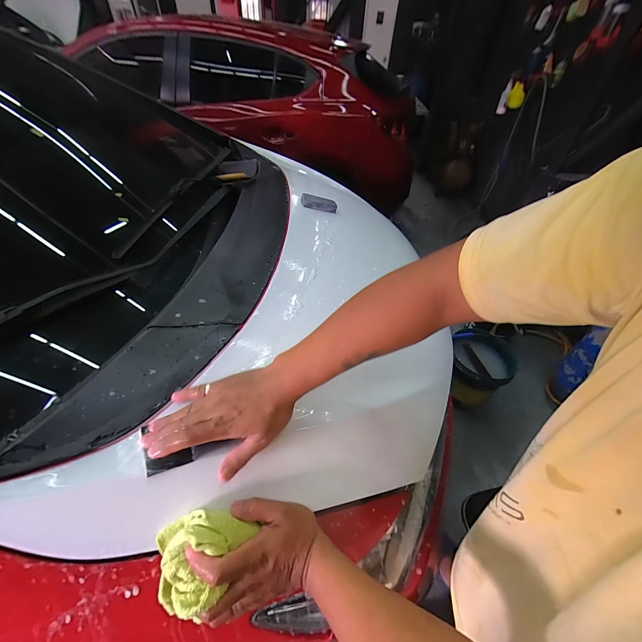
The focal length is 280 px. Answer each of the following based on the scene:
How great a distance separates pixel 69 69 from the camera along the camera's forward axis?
138.9cm

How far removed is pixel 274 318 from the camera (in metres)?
0.517

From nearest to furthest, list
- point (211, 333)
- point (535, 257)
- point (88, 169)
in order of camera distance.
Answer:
1. point (535, 257)
2. point (211, 333)
3. point (88, 169)

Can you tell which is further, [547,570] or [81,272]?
[81,272]

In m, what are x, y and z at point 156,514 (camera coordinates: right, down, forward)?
(-0.190, 0.223, 0.322)

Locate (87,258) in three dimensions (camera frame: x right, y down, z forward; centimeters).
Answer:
(-148.7, -39.8, 178.2)

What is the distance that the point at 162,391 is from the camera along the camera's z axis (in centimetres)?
38.8

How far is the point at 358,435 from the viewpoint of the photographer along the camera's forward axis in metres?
0.441

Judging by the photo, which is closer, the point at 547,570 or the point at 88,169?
the point at 547,570

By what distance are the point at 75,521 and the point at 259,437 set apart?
0.204 m

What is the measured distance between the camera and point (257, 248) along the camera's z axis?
2.137 feet

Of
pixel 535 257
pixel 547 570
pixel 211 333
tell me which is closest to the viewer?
pixel 535 257

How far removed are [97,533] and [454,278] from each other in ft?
1.561

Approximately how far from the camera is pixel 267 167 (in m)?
1.053

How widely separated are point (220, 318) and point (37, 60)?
1.920 meters

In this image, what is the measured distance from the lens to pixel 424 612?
0.256 metres

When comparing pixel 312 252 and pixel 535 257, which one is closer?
pixel 535 257

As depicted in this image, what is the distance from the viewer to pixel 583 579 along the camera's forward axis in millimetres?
236

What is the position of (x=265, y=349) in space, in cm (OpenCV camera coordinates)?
(-9.4, 4.8, 47.5)

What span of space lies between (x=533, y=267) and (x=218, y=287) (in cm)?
47.8

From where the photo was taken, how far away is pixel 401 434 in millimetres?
469

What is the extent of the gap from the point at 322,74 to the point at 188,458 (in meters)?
2.876

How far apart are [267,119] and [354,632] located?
284.1 centimetres
